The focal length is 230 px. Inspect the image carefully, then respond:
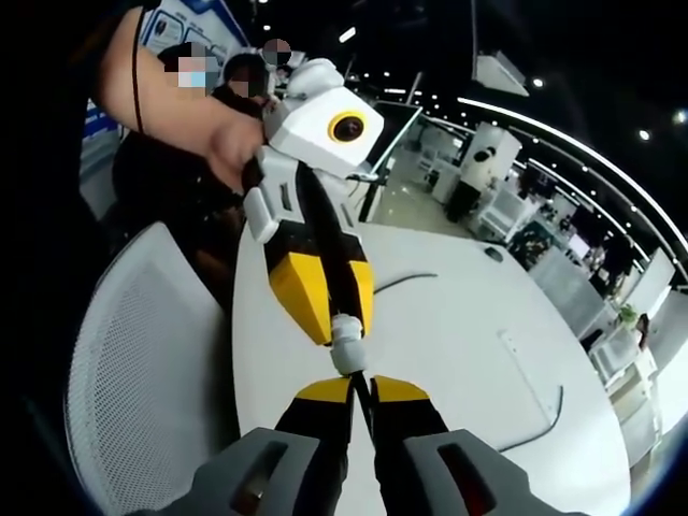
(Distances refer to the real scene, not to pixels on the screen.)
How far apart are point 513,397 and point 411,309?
0.312 metres

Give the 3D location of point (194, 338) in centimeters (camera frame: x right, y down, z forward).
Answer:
(-23.3, 10.3, 25.8)

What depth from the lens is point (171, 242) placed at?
0.230 metres

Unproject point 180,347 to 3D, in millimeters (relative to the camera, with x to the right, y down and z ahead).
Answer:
(-231, 107, 221)

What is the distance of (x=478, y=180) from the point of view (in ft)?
9.573

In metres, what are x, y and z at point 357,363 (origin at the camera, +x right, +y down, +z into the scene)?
(0.001, 0.048, 0.107)

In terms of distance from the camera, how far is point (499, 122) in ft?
11.918

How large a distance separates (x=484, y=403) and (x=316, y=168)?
448 mm

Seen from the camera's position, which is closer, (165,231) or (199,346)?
(165,231)

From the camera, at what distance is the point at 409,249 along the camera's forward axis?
648 mm

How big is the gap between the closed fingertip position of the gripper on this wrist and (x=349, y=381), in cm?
2.6

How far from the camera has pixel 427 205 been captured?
3579 mm

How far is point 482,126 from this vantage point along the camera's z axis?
150.95 inches

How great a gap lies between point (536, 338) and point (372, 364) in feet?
1.900

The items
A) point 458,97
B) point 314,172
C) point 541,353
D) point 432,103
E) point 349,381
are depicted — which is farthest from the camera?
point 432,103

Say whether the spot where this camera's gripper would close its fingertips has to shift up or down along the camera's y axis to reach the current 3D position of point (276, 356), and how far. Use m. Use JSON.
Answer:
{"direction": "down", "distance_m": 0.065}

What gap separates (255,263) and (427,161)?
482.7 centimetres

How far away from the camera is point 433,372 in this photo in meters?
0.348

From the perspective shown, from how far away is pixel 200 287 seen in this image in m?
0.297

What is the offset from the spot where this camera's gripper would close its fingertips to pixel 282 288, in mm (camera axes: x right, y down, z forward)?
(-40, -51, -16)

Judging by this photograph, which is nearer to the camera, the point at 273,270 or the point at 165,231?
the point at 273,270

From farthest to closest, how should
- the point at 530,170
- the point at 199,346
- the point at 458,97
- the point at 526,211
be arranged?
1. the point at 458,97
2. the point at 530,170
3. the point at 526,211
4. the point at 199,346

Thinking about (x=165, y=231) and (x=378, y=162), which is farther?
(x=378, y=162)

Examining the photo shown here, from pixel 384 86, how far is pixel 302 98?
546.3 cm

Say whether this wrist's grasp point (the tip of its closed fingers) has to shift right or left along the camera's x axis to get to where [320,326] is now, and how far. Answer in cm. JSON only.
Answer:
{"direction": "left", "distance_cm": 2.0}

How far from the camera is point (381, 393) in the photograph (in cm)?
8.4

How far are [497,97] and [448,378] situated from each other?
213.98 inches
